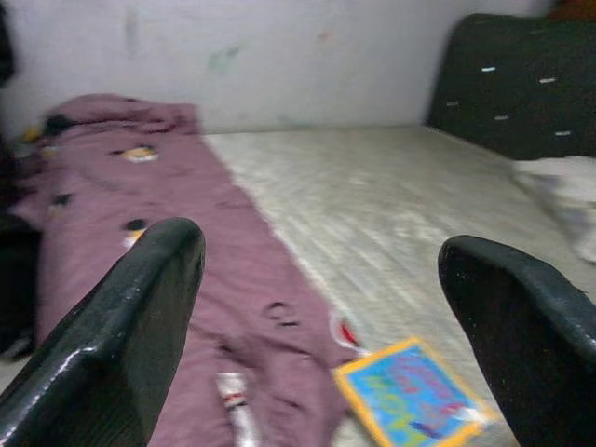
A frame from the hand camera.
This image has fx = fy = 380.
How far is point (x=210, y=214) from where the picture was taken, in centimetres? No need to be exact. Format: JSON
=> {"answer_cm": 89}
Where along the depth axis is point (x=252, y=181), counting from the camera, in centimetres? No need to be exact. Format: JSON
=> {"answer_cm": 114}
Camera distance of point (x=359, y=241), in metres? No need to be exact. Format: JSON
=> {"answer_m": 0.90}
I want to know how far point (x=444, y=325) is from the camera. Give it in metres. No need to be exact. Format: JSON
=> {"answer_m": 0.68}
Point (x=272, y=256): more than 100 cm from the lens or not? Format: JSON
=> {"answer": false}
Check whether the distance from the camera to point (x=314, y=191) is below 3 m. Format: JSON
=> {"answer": true}
